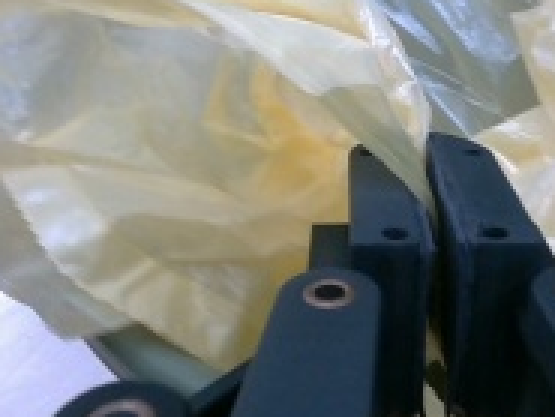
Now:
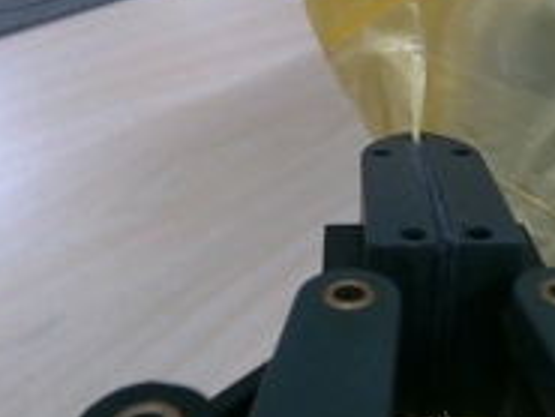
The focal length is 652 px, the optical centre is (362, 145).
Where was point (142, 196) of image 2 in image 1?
[14, 378]
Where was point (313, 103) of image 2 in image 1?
hidden
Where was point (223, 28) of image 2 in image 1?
hidden
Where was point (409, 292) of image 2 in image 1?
on the gripper
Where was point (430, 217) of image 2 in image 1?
on the gripper
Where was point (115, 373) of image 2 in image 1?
out of view
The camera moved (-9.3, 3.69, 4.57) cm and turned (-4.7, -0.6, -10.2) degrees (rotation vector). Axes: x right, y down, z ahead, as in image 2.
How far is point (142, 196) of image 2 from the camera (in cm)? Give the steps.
Same point in image 1: (14, 378)
Lens distortion: small
With the camera's turn undone = (14, 378) rotated by (4.7, 0.6, 10.2) degrees = (0, 256)
Disparity in x = 0 - 142 = -142 px
Pixels from centre = 0 - 362 = -362 px
Depth = (focal length * move right - pixels from centre * move ahead) / disparity = (652 * (-9.3) - (-362) * 4.57) / (-142) = (-6063.6 - (-1654.34)) / (-142) = -4409.26 / (-142) = 31.1 cm
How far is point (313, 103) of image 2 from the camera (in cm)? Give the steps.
Same point in image 1: hidden, so can't triangulate
Depth by eye ~ 37.2 cm
